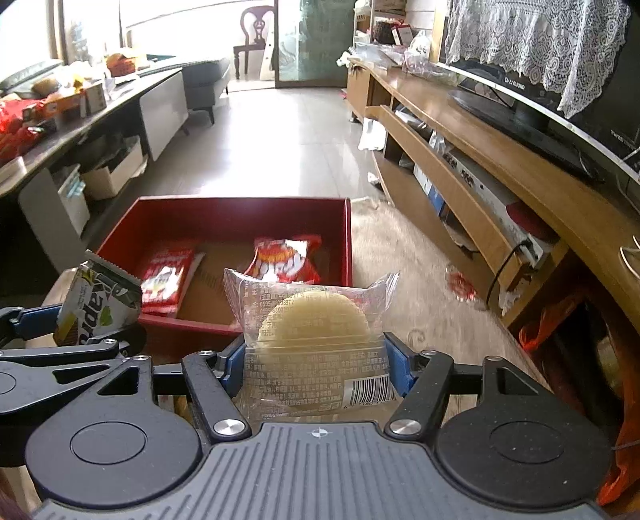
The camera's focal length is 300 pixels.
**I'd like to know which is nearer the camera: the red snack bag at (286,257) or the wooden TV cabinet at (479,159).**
The red snack bag.

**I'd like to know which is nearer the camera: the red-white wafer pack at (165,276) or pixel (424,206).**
The red-white wafer pack at (165,276).

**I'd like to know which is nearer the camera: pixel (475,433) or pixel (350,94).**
Pixel (475,433).

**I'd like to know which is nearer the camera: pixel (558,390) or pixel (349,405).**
Pixel (349,405).

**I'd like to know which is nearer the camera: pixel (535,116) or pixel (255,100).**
Pixel (535,116).

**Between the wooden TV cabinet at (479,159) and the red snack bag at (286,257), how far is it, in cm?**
29.7cm.

